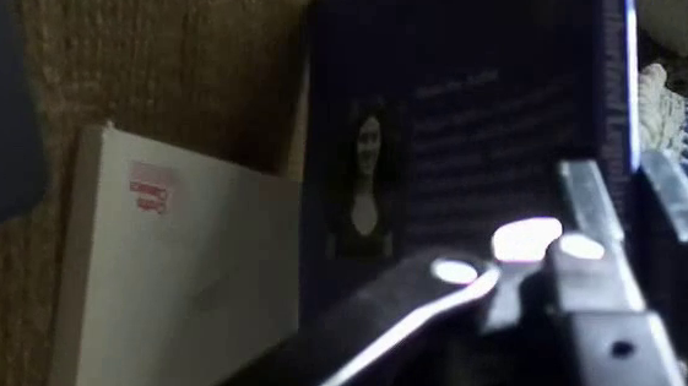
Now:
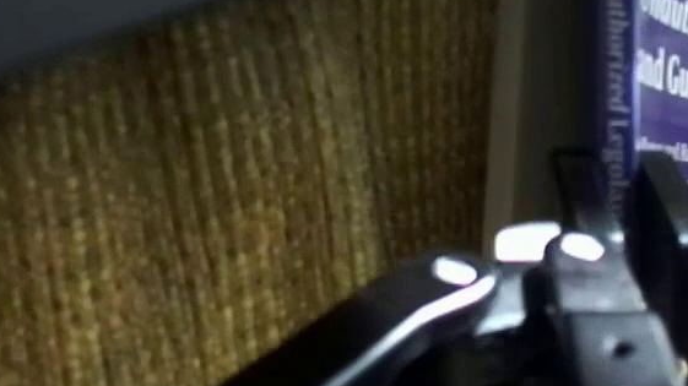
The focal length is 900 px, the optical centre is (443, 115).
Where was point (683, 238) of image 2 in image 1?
on the gripper
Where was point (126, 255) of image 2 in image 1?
out of view
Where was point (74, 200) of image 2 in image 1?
out of view
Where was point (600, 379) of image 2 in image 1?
on the gripper
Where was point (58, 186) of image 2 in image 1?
out of view
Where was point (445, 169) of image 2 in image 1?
out of view
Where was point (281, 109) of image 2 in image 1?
out of view
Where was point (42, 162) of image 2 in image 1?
out of view
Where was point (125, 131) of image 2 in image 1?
out of view
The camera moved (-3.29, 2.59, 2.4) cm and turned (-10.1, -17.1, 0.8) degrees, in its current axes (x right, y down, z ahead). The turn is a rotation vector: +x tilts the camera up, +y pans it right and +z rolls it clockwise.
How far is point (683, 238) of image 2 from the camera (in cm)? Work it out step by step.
In image 1: it moves with the camera, so can't triangulate
Estimated depth ≈ 13.6 cm
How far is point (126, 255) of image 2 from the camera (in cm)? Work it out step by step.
In image 1: out of view, so can't triangulate
Estimated depth ≈ 13.0 cm
